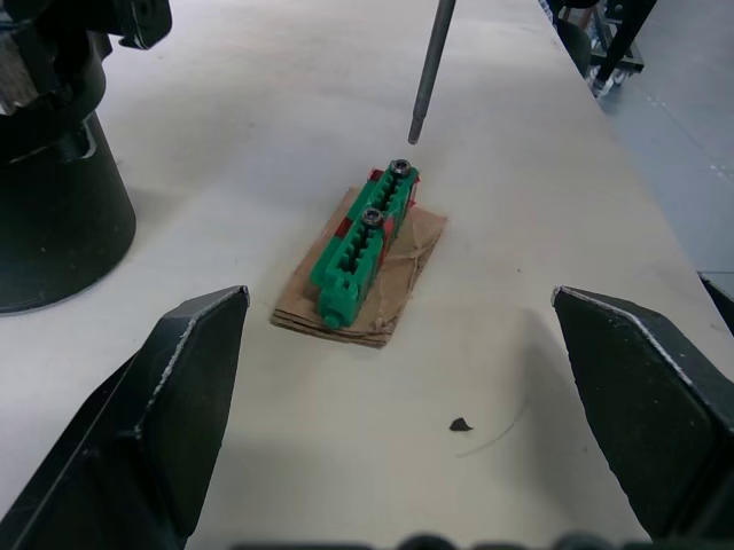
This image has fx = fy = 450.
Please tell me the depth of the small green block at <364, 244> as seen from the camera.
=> 106 millimetres
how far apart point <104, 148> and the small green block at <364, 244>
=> 62 millimetres
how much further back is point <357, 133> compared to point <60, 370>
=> 63 millimetres
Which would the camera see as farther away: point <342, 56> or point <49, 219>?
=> point <342, 56>
